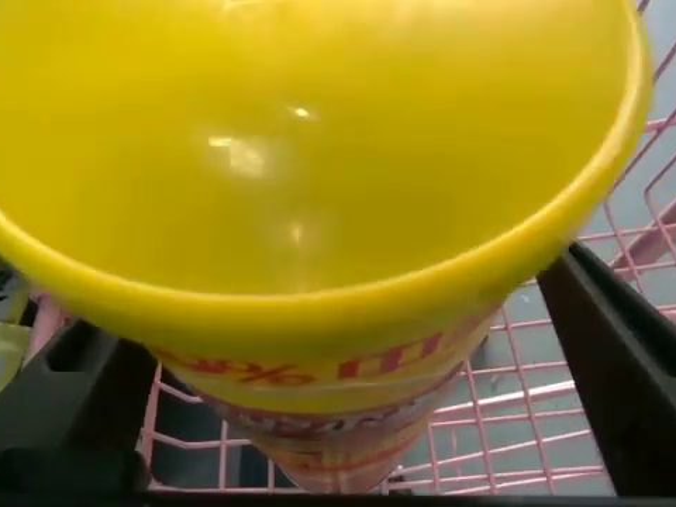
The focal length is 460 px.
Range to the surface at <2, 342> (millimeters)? 370 millimetres.
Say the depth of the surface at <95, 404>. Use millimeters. 73 millimetres.
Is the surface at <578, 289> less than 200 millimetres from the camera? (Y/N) Y.
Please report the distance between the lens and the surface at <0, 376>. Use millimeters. 355 millimetres.
